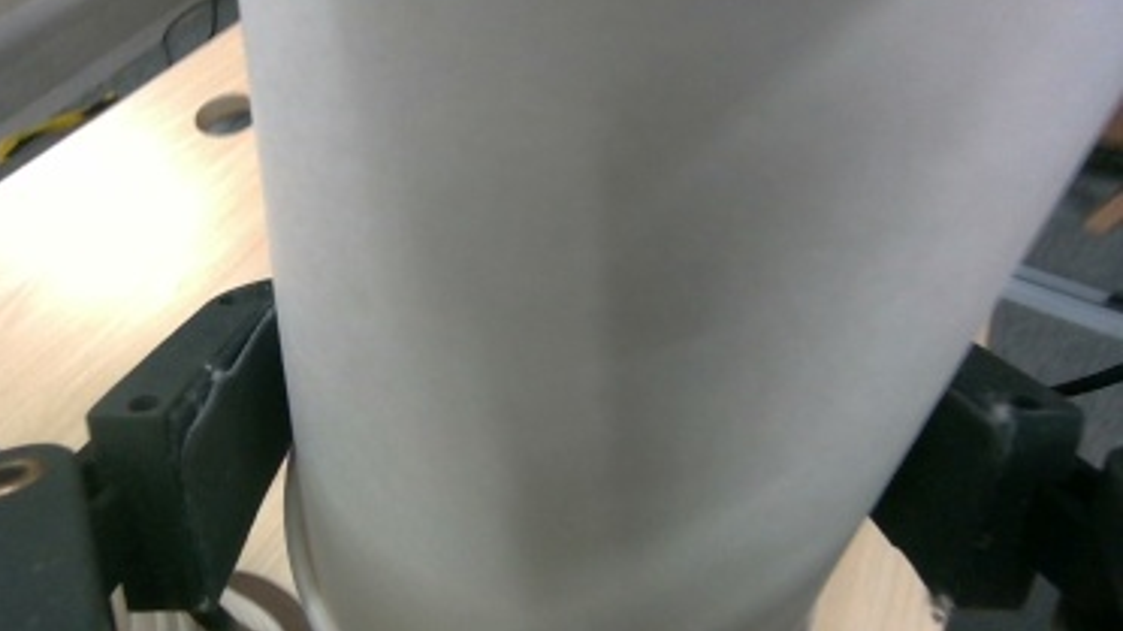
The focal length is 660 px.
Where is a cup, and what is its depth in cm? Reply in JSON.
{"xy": [629, 258], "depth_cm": 4.9}
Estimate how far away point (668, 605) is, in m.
0.066
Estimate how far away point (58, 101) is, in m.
1.468
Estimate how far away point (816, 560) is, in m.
0.071
